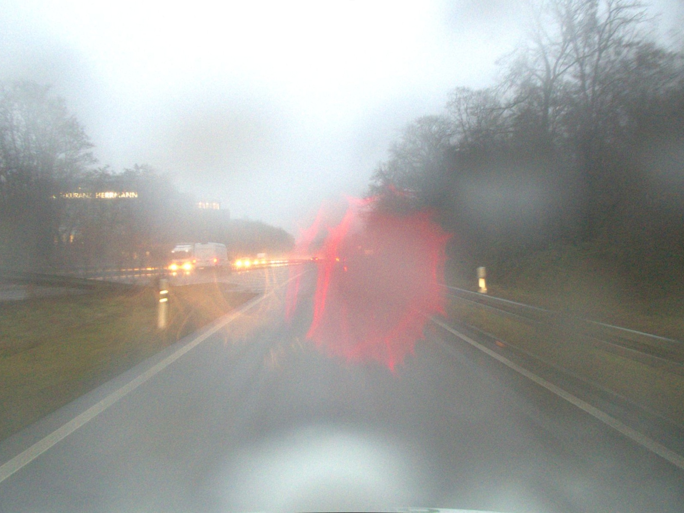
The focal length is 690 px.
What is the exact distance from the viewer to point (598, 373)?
8.72 metres

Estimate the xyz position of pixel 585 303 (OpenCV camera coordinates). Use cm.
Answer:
(780, 144, 2201)

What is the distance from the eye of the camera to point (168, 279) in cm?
1426

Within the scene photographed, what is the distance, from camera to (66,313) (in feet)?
57.0

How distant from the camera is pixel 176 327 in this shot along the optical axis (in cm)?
1433

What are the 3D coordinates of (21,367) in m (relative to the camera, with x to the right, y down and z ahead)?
(-4.36, 1.44, 9.44)

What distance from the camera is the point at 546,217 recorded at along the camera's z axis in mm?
37291

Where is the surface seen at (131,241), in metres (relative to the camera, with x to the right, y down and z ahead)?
(-4.27, -0.28, 14.04)

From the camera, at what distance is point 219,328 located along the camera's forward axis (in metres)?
14.6

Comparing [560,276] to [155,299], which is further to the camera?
[560,276]

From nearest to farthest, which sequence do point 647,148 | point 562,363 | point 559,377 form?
point 559,377 < point 562,363 < point 647,148

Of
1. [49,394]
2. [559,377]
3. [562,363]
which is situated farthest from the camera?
[562,363]

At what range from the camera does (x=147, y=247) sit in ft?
46.5

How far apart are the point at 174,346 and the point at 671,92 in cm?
1684

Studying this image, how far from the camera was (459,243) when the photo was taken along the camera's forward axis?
15.1 m

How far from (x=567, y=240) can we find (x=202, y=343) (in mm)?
25776

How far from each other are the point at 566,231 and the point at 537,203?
2.53 metres

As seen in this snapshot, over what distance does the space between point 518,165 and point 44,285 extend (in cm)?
2622

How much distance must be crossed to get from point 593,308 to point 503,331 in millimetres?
7604

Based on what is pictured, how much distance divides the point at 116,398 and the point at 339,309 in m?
19.8

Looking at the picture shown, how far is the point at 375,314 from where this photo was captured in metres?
26.9

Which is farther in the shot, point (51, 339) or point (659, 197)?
point (659, 197)

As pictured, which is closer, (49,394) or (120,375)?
(49,394)
